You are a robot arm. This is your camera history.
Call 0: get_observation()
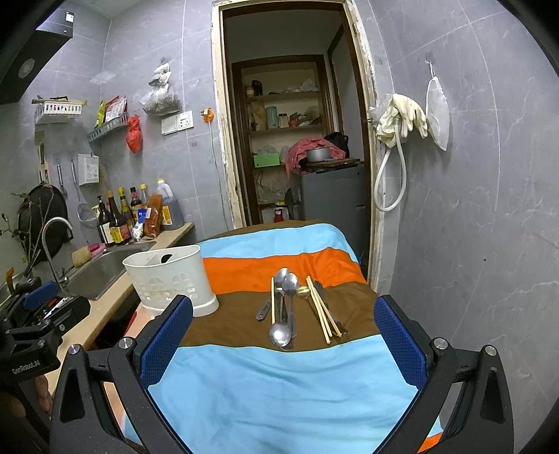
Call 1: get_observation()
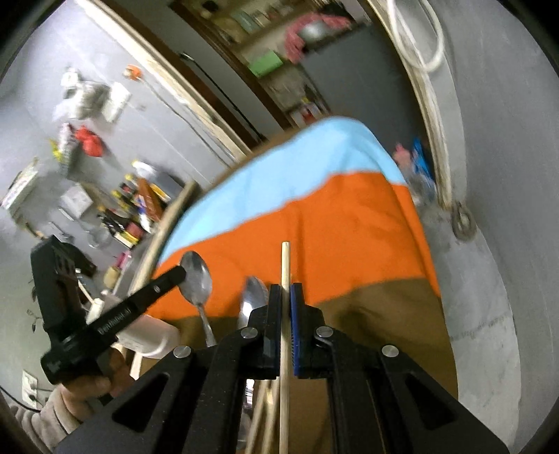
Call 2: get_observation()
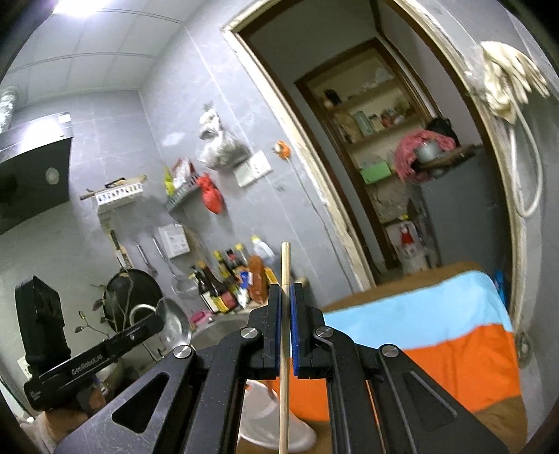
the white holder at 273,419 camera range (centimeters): 19.4
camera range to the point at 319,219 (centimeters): 80.5
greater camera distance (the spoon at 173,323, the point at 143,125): point at 143,125
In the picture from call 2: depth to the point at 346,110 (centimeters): 171.5
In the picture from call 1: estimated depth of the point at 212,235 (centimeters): 37.5
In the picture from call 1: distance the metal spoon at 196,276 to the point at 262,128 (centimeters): 196.5
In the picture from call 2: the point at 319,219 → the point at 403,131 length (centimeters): 151.3
